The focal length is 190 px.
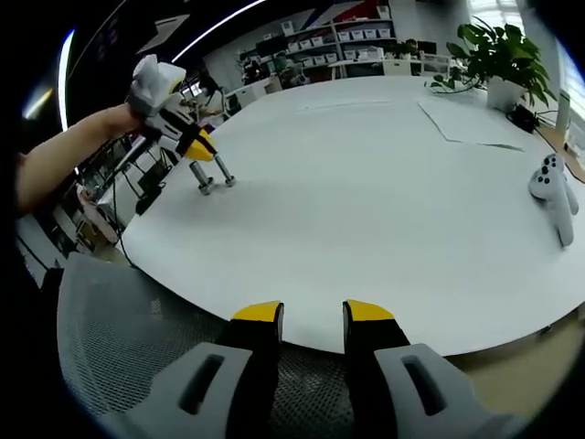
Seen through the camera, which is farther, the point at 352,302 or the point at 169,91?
the point at 169,91

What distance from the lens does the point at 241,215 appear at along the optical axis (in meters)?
0.264

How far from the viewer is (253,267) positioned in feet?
0.649

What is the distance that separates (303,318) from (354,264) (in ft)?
0.216

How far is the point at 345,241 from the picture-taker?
187 mm

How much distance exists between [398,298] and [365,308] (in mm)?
60

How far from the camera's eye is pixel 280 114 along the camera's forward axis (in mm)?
576

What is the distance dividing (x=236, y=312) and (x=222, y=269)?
6.0cm

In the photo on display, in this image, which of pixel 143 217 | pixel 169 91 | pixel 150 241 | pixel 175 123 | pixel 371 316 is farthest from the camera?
pixel 143 217

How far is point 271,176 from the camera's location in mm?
311

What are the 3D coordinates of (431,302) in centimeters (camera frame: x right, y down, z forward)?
(10.5, 6.8, 12.1)

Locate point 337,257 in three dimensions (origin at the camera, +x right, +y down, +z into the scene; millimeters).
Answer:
(33, 36, 179)

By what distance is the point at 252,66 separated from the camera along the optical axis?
143.51 inches

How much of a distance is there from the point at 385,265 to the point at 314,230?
85 mm

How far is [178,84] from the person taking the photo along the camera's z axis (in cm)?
17.8

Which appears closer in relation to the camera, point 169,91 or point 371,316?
point 371,316

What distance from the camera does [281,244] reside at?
209mm

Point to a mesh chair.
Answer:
(120, 320)
